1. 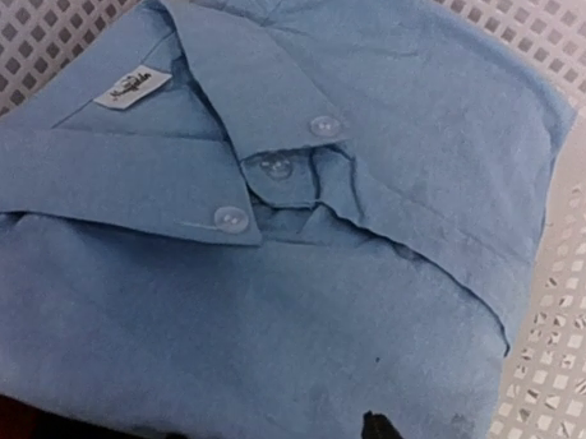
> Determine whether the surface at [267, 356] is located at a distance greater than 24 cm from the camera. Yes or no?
no
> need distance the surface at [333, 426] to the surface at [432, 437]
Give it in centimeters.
approx. 3.9 cm
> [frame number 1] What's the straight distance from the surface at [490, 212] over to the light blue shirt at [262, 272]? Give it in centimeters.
approx. 10.6 cm
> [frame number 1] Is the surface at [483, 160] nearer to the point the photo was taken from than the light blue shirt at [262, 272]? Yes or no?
no
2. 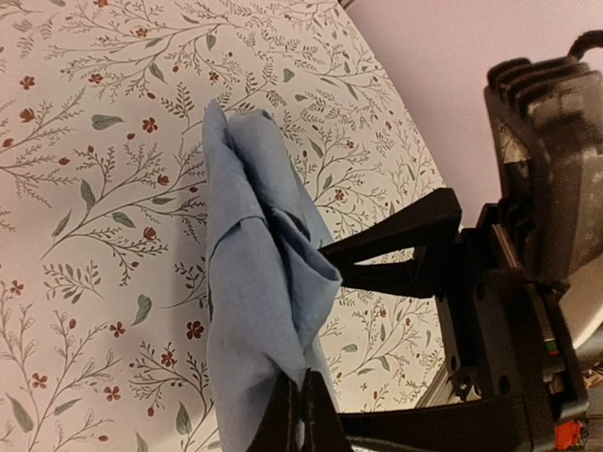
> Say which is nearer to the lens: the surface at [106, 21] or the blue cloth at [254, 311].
the blue cloth at [254, 311]
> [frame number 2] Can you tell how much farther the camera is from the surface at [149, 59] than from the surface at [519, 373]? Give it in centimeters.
approx. 22.4 cm
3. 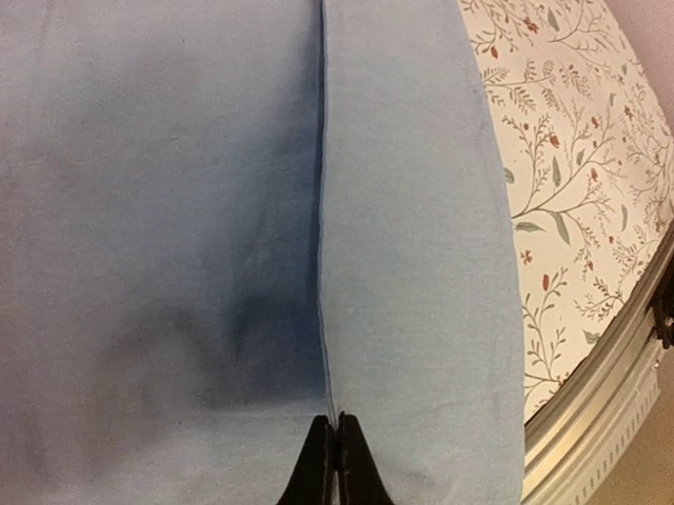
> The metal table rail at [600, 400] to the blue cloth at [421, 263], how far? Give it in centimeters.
approx. 21.7 cm
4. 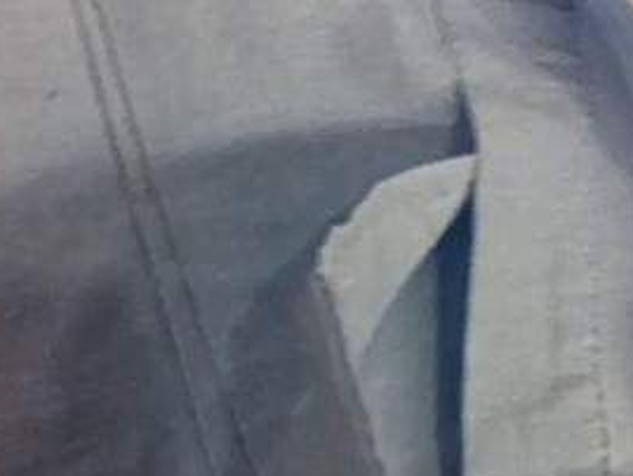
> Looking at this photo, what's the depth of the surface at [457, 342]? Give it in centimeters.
approx. 14.7 cm
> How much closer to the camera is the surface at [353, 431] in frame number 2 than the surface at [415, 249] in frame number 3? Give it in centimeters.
9.8 cm
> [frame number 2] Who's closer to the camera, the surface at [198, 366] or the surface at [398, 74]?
the surface at [198, 366]
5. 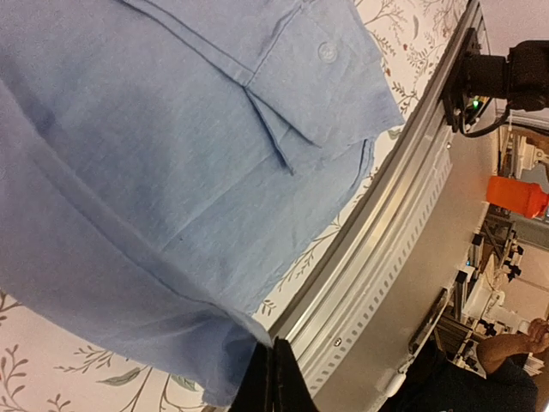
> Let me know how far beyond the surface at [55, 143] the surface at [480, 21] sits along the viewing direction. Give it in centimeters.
approx. 28.3 cm
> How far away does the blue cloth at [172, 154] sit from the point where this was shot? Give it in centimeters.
approx. 12.7 cm
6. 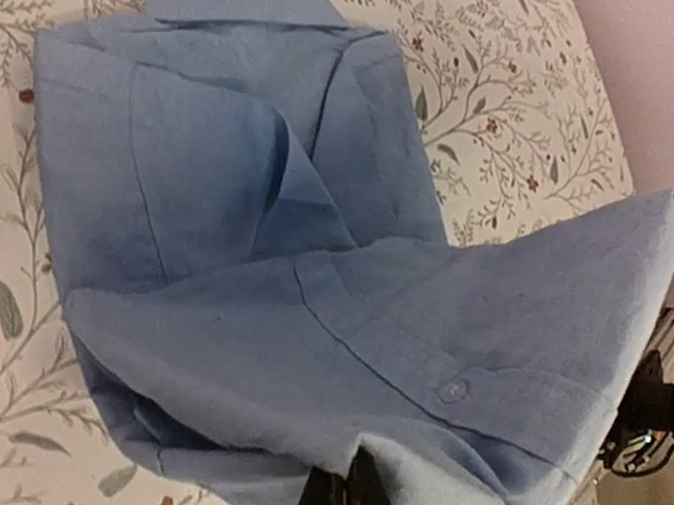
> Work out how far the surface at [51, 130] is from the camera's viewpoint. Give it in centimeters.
approx. 22.9 cm
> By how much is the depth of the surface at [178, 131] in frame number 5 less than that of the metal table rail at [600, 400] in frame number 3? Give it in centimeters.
9.9 cm
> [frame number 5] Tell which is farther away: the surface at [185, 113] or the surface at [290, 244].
the surface at [290, 244]
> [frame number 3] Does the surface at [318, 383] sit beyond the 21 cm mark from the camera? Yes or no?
no
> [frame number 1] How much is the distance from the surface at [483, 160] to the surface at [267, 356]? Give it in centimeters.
approx. 13.4 cm
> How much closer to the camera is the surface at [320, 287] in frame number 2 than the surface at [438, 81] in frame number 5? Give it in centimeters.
17.2 cm
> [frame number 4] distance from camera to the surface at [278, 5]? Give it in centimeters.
approx. 14.1 cm
